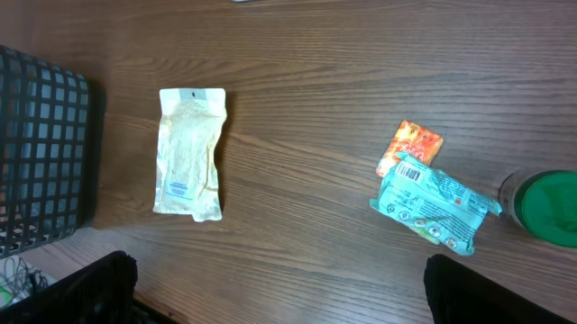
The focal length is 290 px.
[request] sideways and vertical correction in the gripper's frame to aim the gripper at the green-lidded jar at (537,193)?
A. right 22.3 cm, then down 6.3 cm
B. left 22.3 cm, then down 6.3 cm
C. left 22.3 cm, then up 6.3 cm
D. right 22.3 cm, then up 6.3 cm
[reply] A. right 22.3 cm, then down 6.3 cm
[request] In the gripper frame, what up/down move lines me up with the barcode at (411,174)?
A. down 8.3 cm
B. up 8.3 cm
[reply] A. down 8.3 cm
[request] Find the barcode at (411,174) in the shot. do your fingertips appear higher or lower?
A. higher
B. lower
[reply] B. lower
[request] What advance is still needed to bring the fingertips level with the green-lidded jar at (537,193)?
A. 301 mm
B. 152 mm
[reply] B. 152 mm
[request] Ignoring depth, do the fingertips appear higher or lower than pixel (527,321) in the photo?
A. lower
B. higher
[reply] B. higher
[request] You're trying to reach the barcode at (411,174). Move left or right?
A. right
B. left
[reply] A. right
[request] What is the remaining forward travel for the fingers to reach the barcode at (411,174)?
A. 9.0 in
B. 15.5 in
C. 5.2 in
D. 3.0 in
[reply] A. 9.0 in
